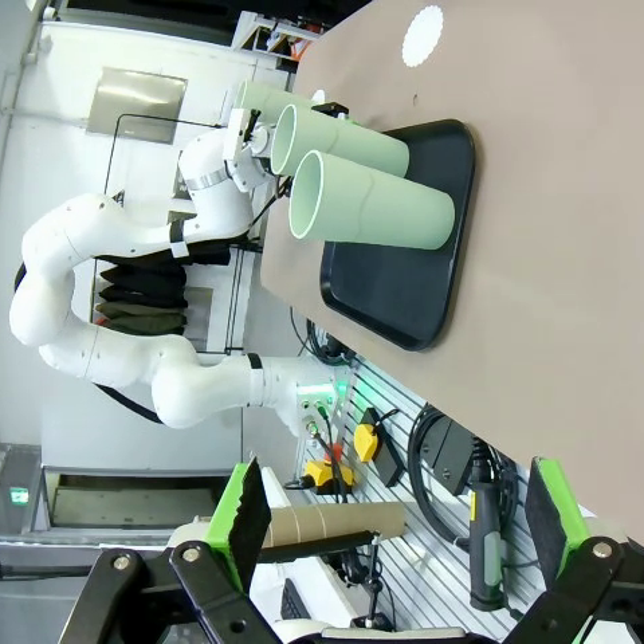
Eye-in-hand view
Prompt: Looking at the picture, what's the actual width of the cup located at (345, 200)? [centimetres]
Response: 7.3

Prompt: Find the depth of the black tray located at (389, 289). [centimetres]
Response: 61.9

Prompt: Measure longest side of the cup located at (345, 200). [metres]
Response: 0.171

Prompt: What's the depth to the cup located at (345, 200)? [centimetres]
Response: 43.1

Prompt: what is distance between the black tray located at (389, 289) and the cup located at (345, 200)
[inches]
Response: 8.0

